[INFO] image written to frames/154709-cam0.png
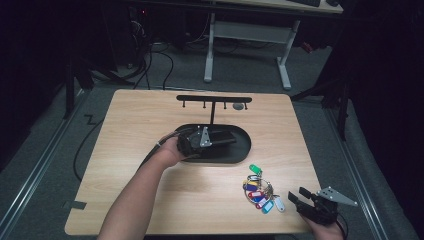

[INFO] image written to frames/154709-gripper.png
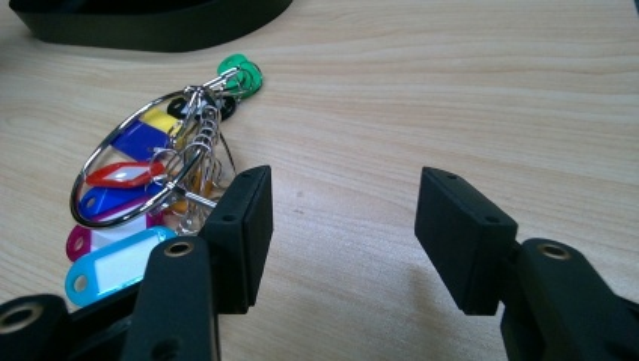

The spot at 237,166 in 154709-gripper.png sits 16.6 cm from the camera.
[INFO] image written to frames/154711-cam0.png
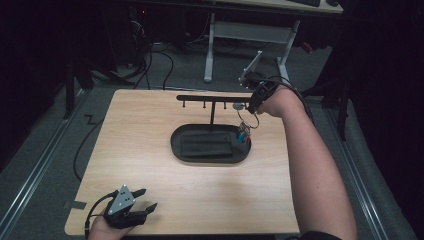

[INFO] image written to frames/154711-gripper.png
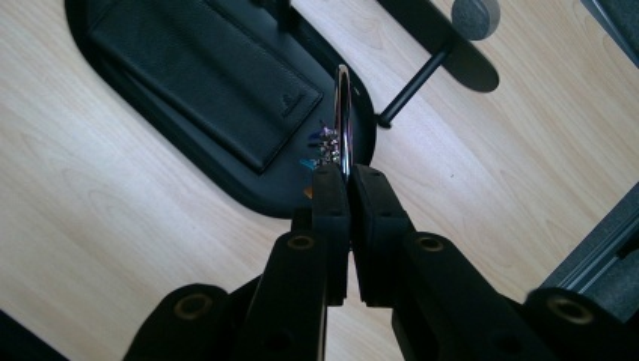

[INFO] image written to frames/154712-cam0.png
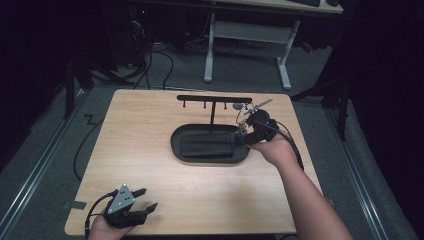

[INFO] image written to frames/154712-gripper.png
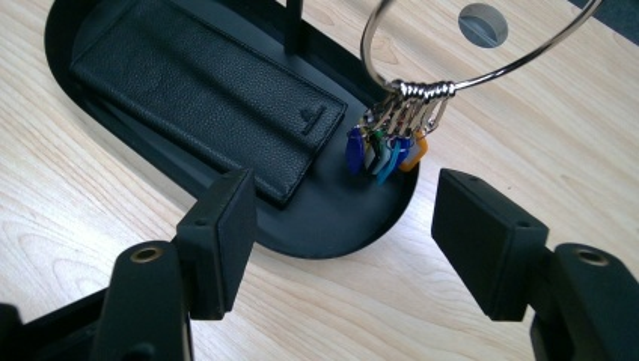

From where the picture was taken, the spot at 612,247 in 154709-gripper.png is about 11.1 cm away.
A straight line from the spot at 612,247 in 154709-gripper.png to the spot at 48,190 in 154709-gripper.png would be 25.9 cm long.
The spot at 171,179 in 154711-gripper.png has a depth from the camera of 30.8 cm.
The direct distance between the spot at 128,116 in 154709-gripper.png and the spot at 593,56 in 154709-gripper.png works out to 27.1 cm.
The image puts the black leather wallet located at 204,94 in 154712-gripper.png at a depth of 24.2 cm.
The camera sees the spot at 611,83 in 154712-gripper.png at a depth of 31.0 cm.
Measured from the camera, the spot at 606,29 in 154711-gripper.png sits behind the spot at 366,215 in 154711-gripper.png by 24.9 cm.
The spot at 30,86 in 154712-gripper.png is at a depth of 24.9 cm.
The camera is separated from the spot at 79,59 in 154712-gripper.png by 23.7 cm.
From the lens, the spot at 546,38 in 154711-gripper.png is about 32.6 cm away.
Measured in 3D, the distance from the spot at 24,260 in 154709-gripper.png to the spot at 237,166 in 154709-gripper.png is 10.6 cm.
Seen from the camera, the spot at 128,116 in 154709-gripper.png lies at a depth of 21.0 cm.
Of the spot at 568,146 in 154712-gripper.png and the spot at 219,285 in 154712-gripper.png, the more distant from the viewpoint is the spot at 568,146 in 154712-gripper.png.
